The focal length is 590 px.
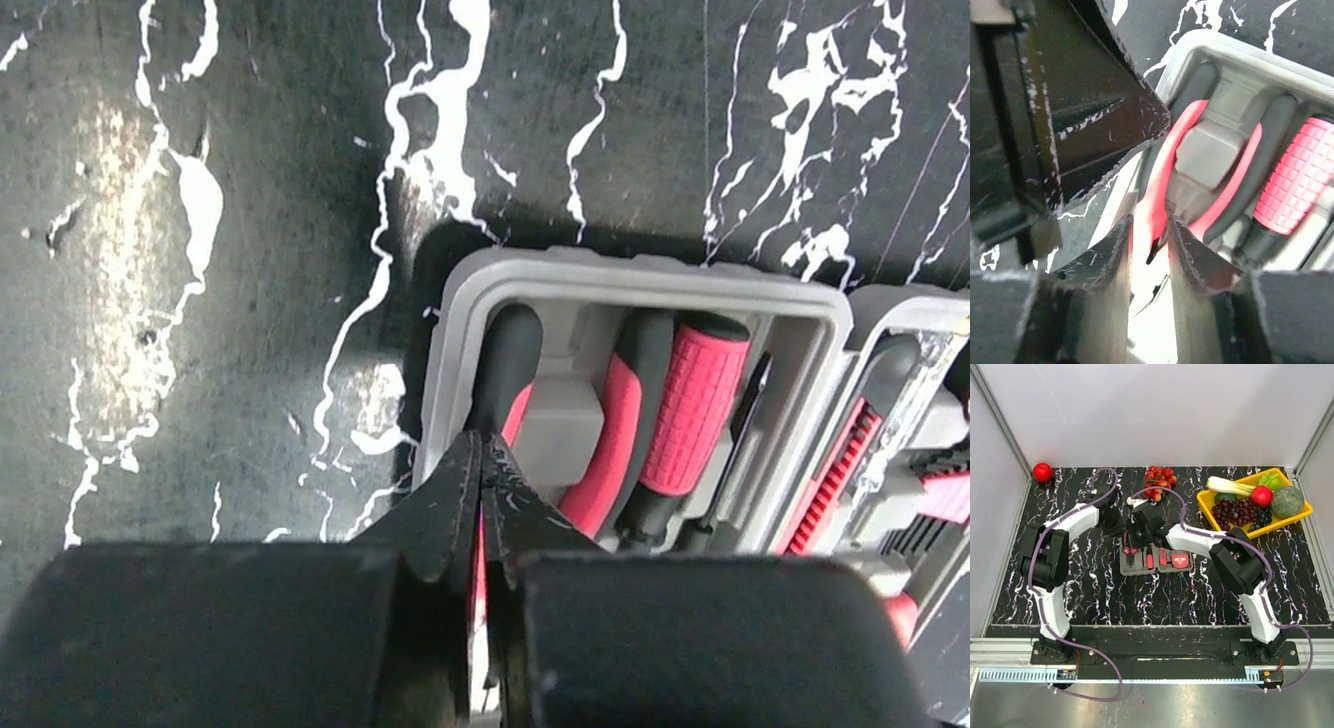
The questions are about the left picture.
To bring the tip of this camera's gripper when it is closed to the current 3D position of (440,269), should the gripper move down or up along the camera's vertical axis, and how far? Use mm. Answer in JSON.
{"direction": "up", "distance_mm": 46}

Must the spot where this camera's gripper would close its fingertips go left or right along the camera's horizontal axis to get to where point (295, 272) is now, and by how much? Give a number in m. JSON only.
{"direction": "left", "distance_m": 0.045}

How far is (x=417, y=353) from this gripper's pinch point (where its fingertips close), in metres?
0.034

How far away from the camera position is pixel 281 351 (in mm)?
154

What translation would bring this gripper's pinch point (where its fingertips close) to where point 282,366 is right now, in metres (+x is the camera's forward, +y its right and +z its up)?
(0.007, -0.052, 0.020)

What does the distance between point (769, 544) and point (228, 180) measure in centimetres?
20.8

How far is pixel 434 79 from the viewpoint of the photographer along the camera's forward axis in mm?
134

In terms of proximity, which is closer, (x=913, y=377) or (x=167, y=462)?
(x=167, y=462)

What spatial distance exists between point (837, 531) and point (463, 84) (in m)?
0.219

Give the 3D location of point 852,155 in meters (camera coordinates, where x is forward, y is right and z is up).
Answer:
(0.174, 0.109, 0.064)

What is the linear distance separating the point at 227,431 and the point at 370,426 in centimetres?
3.9

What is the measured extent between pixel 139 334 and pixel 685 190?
14.7cm

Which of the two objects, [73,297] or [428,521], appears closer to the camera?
[428,521]

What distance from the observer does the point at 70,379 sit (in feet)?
0.468

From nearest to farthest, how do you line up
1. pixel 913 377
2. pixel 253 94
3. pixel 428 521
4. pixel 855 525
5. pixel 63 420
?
pixel 428 521
pixel 253 94
pixel 63 420
pixel 913 377
pixel 855 525

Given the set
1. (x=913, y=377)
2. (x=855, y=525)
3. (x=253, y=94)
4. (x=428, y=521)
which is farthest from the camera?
(x=855, y=525)

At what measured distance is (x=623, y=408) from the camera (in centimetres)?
16.6

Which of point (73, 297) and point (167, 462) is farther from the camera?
point (167, 462)

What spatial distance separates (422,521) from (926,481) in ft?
0.787

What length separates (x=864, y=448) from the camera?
0.681ft

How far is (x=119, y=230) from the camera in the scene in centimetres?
13.1

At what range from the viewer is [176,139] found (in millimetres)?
126

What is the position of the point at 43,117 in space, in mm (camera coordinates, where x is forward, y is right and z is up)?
(118, -90, 51)

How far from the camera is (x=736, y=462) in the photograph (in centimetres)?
19.5

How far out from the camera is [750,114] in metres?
0.159

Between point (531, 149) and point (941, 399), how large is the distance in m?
0.185

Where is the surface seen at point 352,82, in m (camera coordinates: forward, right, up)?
(0.130, -0.030, 0.063)
